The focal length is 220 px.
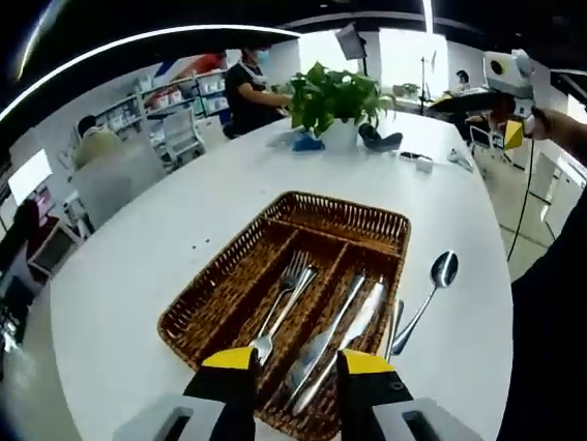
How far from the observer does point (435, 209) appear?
424 millimetres

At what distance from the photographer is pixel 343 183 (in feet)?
1.807

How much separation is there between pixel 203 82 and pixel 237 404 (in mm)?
5240

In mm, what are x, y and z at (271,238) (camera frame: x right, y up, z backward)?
(-39, -32, -391)

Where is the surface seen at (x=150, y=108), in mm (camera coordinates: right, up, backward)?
(-2751, 2256, -3168)

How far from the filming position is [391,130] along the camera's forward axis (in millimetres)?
964

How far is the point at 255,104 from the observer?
1.342 meters

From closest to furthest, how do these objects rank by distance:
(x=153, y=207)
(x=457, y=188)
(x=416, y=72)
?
(x=457, y=188) → (x=153, y=207) → (x=416, y=72)

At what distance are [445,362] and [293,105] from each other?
76.8 centimetres

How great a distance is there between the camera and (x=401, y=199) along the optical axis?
0.468m

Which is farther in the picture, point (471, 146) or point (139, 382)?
point (471, 146)

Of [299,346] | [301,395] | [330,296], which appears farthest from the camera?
[330,296]

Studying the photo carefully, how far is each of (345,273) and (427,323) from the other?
0.143 metres

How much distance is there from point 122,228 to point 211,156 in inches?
20.52

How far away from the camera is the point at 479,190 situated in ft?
1.558

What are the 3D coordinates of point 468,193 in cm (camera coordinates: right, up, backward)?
(49.0, 9.3, -47.0)

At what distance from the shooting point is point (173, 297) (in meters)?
0.319

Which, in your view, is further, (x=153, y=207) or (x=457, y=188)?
(x=153, y=207)

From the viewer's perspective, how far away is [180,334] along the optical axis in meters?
0.252

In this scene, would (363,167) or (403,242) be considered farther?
(363,167)

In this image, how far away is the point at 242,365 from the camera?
0.268 ft

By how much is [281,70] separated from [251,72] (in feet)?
14.592

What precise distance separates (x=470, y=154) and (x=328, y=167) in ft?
2.287
